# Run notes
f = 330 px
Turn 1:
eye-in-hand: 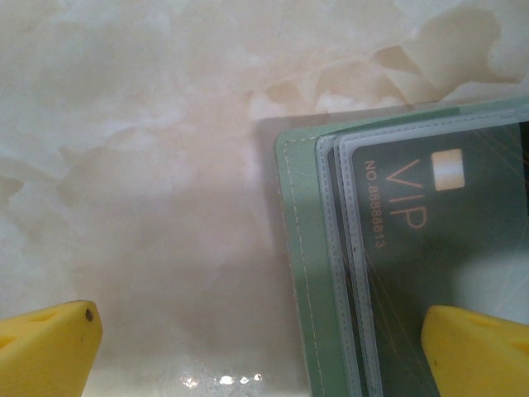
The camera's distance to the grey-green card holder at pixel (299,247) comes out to 0.09 meters.
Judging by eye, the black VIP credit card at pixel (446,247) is 0.09 meters from the camera.
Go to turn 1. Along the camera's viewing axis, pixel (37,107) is 0.11 meters out.
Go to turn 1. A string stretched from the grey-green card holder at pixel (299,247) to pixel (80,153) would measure 0.08 meters.
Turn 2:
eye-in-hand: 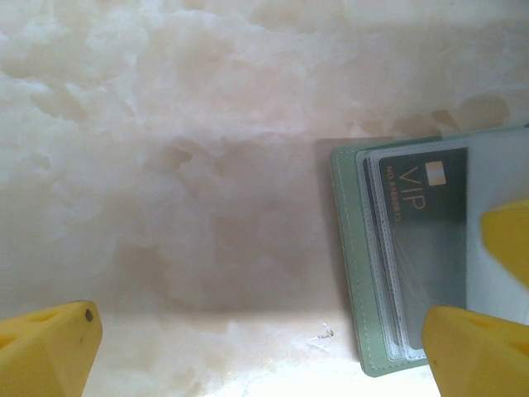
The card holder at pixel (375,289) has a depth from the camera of 0.15 meters.
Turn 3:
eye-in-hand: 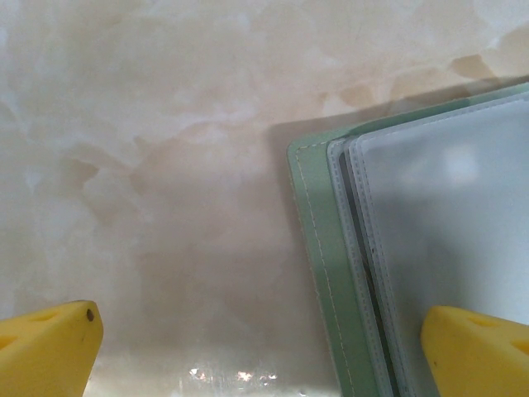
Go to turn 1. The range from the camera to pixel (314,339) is 0.10 meters.
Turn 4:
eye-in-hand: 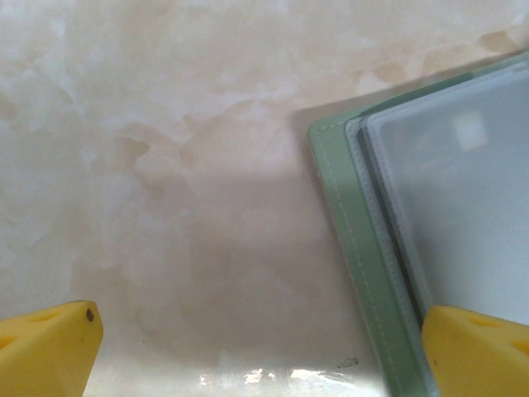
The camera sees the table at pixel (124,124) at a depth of 0.12 meters.
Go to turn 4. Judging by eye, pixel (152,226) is 0.12 meters from the camera.
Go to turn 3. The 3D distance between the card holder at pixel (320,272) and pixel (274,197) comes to 0.03 meters.
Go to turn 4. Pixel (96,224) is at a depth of 0.12 meters.
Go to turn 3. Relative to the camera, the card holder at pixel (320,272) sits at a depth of 0.10 meters.
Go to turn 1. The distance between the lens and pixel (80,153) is 0.11 meters.
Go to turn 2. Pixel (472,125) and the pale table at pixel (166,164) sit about 0.15 meters from each other.
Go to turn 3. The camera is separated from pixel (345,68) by 0.11 meters.
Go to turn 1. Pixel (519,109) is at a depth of 0.09 meters.
